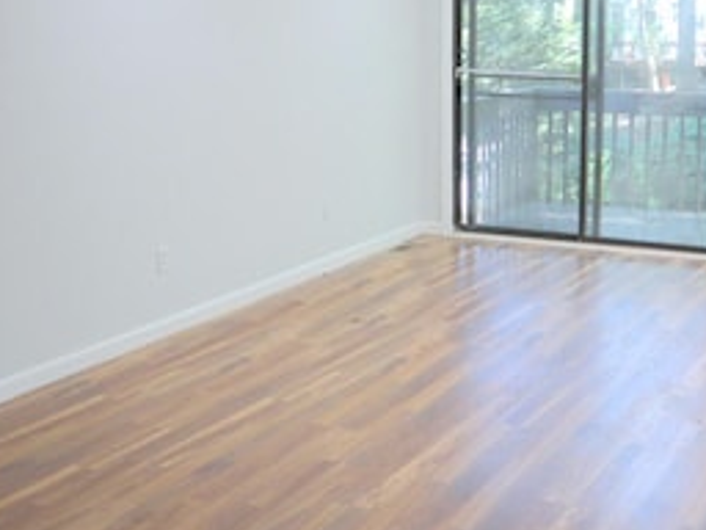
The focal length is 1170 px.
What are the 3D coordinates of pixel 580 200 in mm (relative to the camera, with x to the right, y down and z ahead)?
(1434, -409, 7272)

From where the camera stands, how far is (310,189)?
6433mm

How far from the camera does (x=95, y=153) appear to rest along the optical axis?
493 centimetres

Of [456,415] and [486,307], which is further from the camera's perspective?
[486,307]

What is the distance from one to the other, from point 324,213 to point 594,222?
181 cm

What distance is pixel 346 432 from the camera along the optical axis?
425 cm

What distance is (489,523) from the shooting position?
3.50m

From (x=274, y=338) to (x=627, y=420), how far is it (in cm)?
178

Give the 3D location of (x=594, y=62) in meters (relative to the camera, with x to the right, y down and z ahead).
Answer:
(1.48, -1.24, 7.00)

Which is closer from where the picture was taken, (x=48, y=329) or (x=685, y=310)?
(x=48, y=329)

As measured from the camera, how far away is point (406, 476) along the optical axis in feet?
12.6

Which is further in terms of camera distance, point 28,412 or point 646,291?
point 646,291

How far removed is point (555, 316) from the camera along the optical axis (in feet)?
18.7

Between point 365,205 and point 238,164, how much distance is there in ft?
4.44

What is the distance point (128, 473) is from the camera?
3.92 metres

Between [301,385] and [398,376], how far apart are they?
40cm

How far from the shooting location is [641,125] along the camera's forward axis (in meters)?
6.99

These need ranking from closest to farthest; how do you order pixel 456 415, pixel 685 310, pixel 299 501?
pixel 299 501, pixel 456 415, pixel 685 310

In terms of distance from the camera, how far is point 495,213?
7582 millimetres

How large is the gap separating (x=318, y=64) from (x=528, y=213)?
1.89 meters

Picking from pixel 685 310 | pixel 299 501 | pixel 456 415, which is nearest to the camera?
pixel 299 501

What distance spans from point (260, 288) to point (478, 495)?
2621mm

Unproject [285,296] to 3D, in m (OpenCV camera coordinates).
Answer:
(-0.35, 0.16, 6.15)
